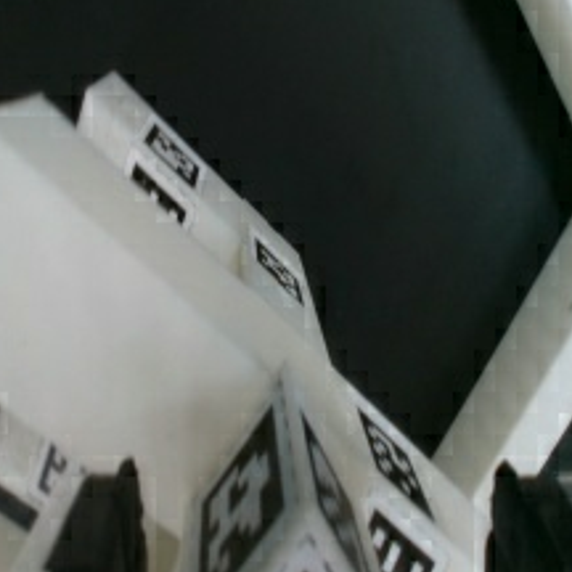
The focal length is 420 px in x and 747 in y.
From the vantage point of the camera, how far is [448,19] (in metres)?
0.182

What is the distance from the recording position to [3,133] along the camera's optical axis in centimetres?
7.9

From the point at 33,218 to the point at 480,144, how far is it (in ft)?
0.595

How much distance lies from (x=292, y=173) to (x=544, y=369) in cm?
12.4

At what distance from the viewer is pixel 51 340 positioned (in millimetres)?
85

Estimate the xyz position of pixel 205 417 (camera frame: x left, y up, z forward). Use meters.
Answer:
(0.018, -0.016, 0.092)

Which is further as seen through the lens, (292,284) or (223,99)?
(223,99)

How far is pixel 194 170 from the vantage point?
16.2cm

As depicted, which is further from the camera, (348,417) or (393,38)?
(393,38)

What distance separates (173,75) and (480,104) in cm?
13.6

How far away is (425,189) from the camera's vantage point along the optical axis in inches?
7.66

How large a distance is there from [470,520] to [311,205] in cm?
10.1

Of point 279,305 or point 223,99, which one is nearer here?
point 279,305

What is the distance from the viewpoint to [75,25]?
166 mm

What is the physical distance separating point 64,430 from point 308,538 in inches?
2.22

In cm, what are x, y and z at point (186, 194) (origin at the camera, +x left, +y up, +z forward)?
(3.5, 1.8, 14.6)

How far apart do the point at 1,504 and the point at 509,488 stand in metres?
0.213

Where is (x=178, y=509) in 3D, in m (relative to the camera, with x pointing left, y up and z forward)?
(0.024, -0.028, 0.095)

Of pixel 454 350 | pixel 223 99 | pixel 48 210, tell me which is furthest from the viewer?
pixel 454 350

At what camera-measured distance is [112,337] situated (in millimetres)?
86

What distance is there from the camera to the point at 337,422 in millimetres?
101

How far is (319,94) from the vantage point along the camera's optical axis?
0.182 m

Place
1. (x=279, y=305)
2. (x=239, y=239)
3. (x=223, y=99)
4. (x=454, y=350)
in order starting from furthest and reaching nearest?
(x=454, y=350) → (x=223, y=99) → (x=239, y=239) → (x=279, y=305)
